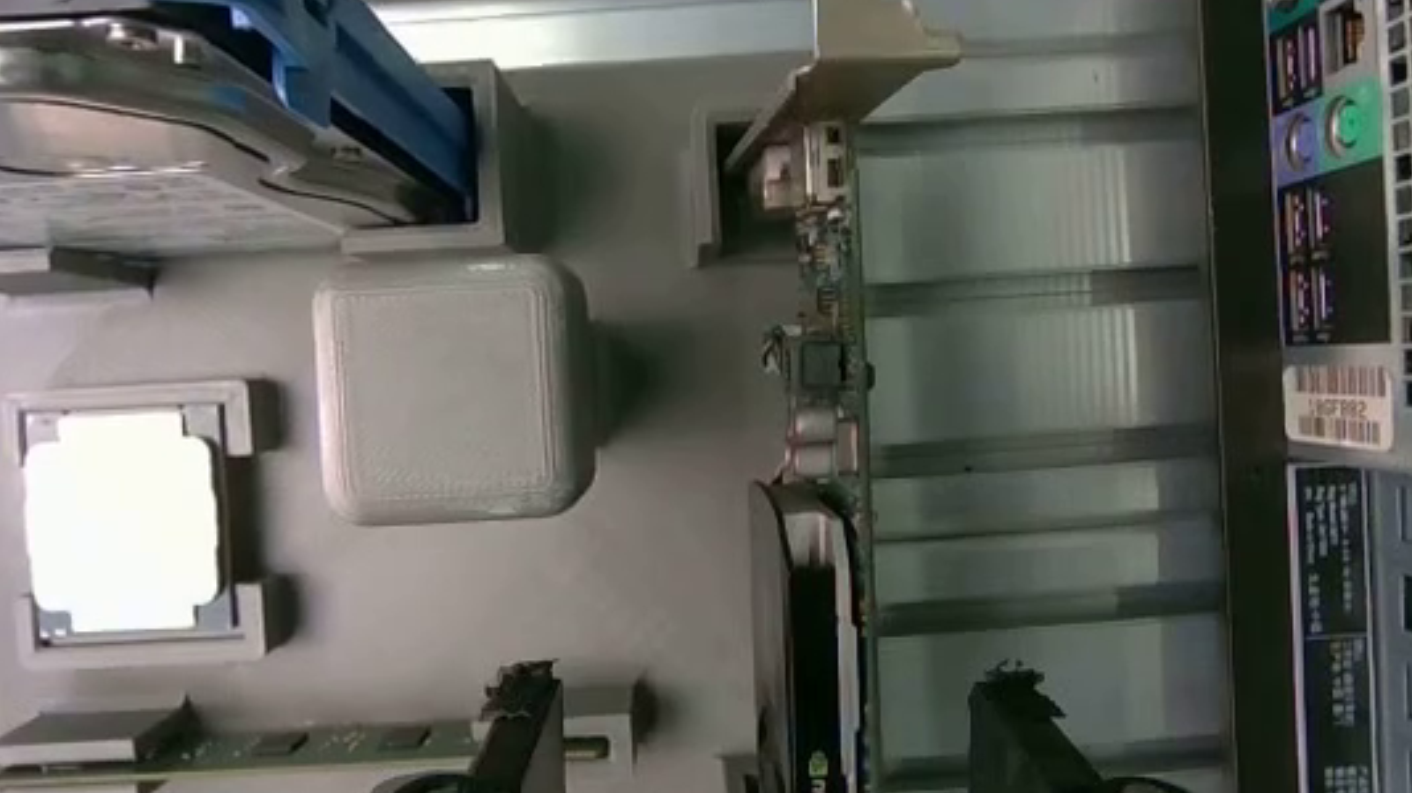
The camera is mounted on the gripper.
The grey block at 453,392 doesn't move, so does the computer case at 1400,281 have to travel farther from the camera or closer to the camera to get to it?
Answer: closer
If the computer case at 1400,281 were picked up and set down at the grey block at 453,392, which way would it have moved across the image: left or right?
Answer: left
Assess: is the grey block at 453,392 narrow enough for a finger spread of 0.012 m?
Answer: nope
